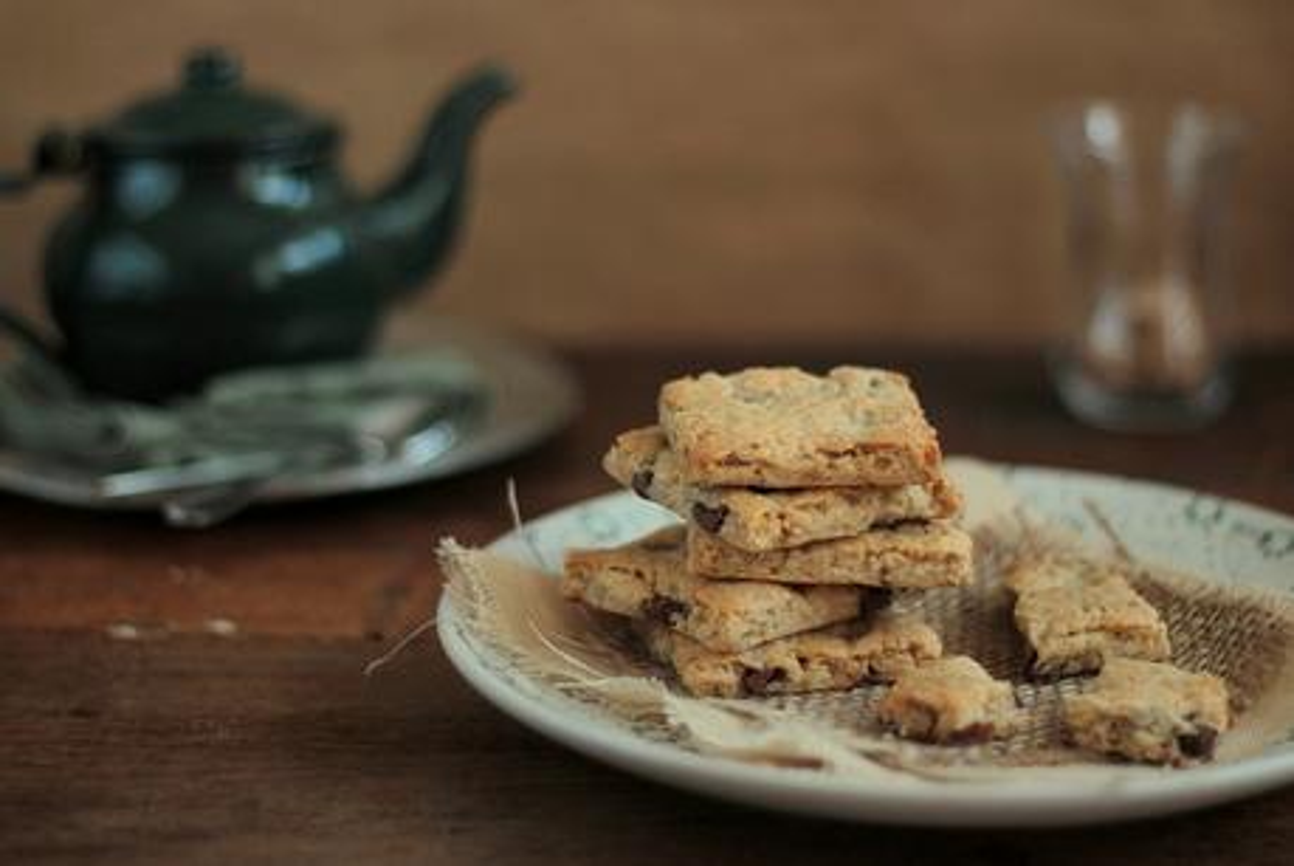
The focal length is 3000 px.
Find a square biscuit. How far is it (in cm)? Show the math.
Location: (768, 506)
Edge pixels: (607, 472), (954, 514)
Span in the image = √((954 − 607)² + (514 − 472)²) = 350 px
True span ≈ 7.8 cm
Distance = focal length × true span / span in the image = 3000 × 7.8 / 350 = 66.9 cm
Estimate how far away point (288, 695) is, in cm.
70.4
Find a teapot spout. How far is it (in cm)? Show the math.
Location: (432, 184)
Edge pixels: (387, 280), (489, 66)
Span in the image = √((489 − 387)² + (280 − 66)²) = 237 px
True span ≈ 7.1 cm
Distance = focal length × true span / span in the image = 3000 × 7.1 / 237 = 89.9 cm
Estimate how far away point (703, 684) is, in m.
0.665
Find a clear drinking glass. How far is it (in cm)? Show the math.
Location: (1145, 266)
Edge pixels: (1145, 117), (1145, 430)
Span in the image = 430 − 117 = 313 px
True span ≈ 9.6 cm
Distance = focal length × true span / span in the image = 3000 × 9.6 / 313 = 92.0 cm
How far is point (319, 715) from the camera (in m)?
0.695
